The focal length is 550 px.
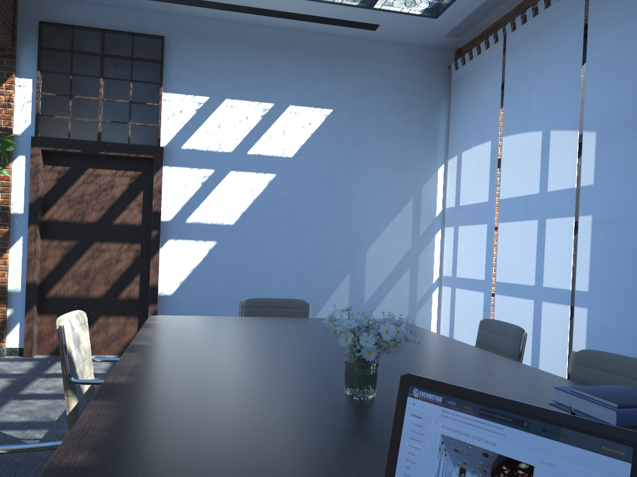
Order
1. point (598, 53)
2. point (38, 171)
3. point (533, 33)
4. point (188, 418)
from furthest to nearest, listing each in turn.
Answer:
point (38, 171), point (533, 33), point (598, 53), point (188, 418)

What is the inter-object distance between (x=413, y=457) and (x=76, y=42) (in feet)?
21.6

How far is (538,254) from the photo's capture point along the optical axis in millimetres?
5133

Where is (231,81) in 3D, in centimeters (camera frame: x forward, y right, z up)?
(657, -104, 213)

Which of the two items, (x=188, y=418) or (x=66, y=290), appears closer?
(x=188, y=418)

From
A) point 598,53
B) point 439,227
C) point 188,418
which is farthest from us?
point 439,227

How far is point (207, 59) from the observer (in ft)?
21.3

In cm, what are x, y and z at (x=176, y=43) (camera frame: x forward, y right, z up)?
(642, -166, 254)

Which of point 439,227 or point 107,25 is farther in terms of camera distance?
point 439,227

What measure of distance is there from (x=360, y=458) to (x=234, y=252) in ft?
18.0

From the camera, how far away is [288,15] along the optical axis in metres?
7.02

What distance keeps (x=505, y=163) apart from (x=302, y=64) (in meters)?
2.75

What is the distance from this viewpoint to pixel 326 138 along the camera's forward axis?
683 centimetres

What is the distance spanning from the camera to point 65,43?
612 centimetres

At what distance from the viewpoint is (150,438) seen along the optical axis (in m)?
1.36

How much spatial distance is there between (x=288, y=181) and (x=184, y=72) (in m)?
1.74

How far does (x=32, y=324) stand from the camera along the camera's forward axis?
607cm

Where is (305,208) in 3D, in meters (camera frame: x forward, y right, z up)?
(6.80, -0.16, 0.64)

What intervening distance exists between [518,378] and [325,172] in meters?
4.91

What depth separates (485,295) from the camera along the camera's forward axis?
6041mm

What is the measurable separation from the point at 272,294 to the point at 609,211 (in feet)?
12.5

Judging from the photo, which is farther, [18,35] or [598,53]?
[18,35]

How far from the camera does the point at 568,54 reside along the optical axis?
4.83 meters
